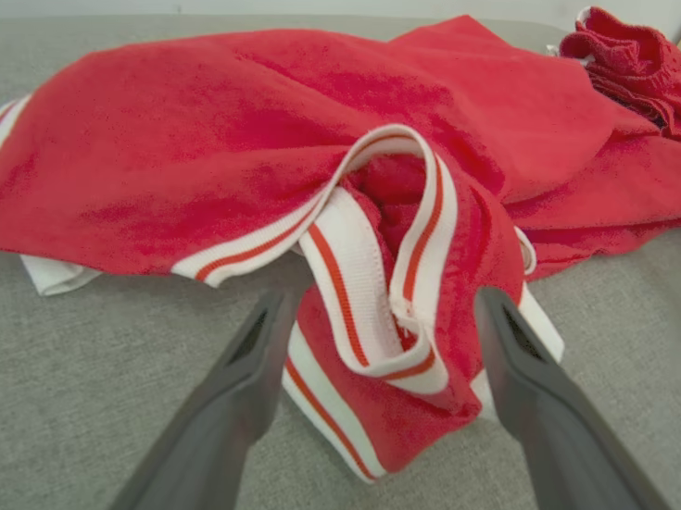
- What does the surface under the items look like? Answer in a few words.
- A plain grey, fabric-like surface
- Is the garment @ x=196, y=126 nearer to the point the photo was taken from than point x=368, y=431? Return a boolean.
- false
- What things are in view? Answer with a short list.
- Crumpled red cloth items with striped trim, two gripper fingers
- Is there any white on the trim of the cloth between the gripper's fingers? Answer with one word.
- Yes
